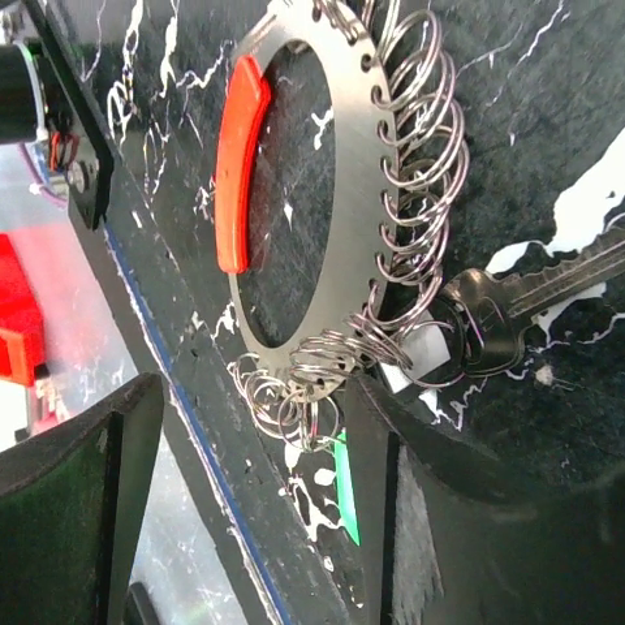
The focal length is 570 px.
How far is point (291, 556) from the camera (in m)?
0.262
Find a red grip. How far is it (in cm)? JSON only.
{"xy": [249, 91], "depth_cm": 18.0}
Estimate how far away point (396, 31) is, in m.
0.132
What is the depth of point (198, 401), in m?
0.310
